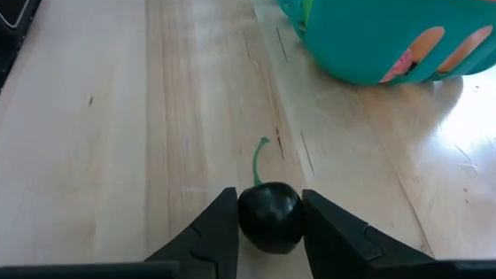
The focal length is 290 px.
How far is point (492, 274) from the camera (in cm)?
3.6
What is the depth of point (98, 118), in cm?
13.9
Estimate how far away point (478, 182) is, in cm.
14.1
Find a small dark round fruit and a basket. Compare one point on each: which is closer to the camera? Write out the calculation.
Small dark round fruit: at (271, 207), depth: about 9.6 cm
Basket: at (358, 28), depth: about 13.3 cm
Depths: 9.6 < 13.3
Answer: small dark round fruit
